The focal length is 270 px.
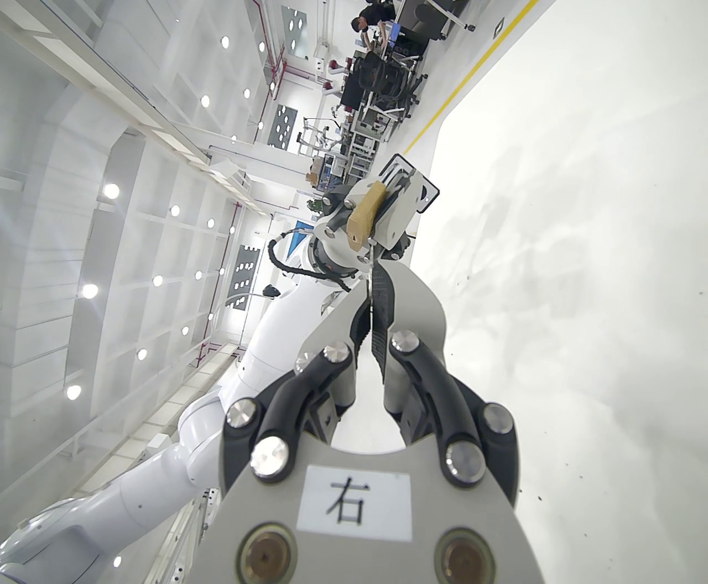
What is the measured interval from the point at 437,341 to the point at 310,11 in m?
7.629

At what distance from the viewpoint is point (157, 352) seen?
15.253 feet

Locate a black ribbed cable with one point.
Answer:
(271, 252)

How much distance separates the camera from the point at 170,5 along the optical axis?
3062 mm

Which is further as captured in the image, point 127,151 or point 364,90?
point 364,90

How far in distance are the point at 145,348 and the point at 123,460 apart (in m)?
1.759

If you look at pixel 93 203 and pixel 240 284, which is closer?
pixel 93 203

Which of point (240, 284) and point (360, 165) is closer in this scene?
point (360, 165)

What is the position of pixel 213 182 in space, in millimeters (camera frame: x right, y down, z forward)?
(-3136, -2008, 5390)

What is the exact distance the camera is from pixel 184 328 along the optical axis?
5.401 meters

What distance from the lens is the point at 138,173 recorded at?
3.477 m

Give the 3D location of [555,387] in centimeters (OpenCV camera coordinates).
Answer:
(15.4, 8.8, 20.4)

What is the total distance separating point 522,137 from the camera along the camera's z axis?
11.94 inches

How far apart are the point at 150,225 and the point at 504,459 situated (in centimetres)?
520.2

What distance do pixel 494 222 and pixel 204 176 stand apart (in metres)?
6.070

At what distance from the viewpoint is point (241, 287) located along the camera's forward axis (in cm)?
642.3

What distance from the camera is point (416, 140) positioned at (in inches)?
136.66

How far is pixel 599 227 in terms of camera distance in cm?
19.5
